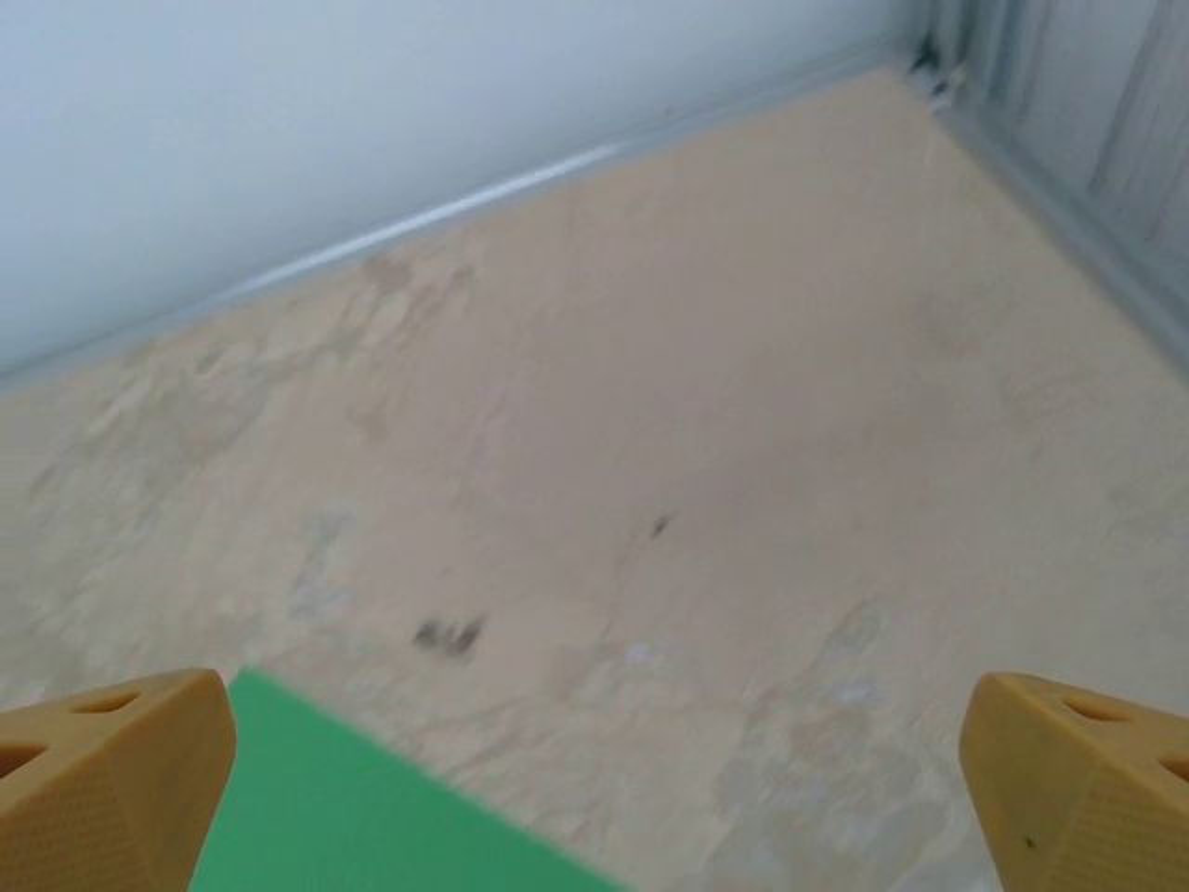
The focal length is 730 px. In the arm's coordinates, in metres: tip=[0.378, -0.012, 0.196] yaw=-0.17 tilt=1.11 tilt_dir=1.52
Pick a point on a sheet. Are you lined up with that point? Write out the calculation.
Sheet: pixel (353, 818)
Spot straight below the gripper: (732, 864)
Error right in the image ≈ -0.141 m
Error up in the image ≈ 0.017 m
Image right, in the arm's axes = (cos(yaw), sin(yaw)) = (cos(-0.17), sin(-0.17)) = (0.986, -0.169)
Image up, in the arm's axes = (-sin(yaw), cos(yaw)) = (0.169, 0.986)
Move = error right × image right + error up × image up = -0.141 × (0.986, -0.169) + 0.017 × (0.169, 0.986) = (-0.136, 0.041) m
New position = tip + move = (0.378, -0.012) + (-0.136, 0.041) = (0.242, 0.029) m
Length of the move = √((-0.136)² + 0.041²) = 0.142 m
Lined up (within 0.02 m)? 0.142 ≥ 0.02, so no
